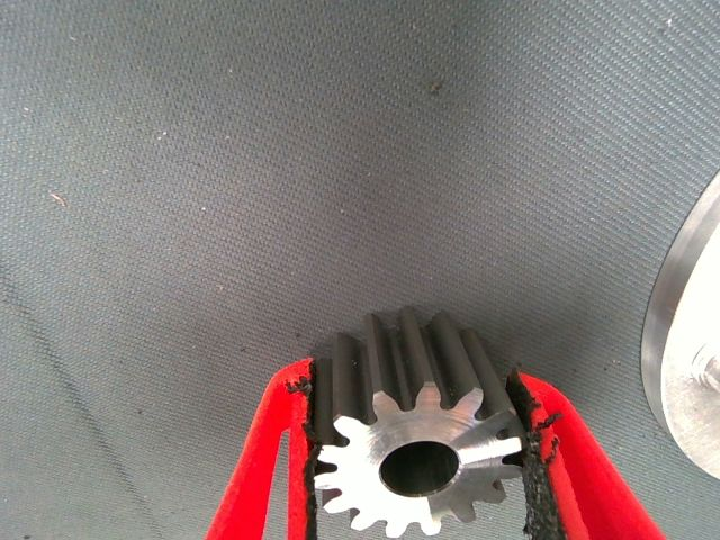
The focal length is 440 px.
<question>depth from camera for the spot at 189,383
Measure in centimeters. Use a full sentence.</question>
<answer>The camera is separated from the spot at 189,383 by 10.3cm.</answer>
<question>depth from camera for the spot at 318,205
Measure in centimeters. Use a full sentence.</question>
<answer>The camera is separated from the spot at 318,205 by 8.5cm.</answer>
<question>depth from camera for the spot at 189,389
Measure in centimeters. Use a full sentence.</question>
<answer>The camera is separated from the spot at 189,389 by 10.4cm.</answer>
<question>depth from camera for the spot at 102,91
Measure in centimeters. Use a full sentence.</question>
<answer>The camera is separated from the spot at 102,91 by 7.3cm.</answer>
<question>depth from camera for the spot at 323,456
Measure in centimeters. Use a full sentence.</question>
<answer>The camera is separated from the spot at 323,456 by 7.8cm.</answer>
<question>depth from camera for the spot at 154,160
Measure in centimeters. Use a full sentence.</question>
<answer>The camera is separated from the spot at 154,160 by 7.9cm.</answer>
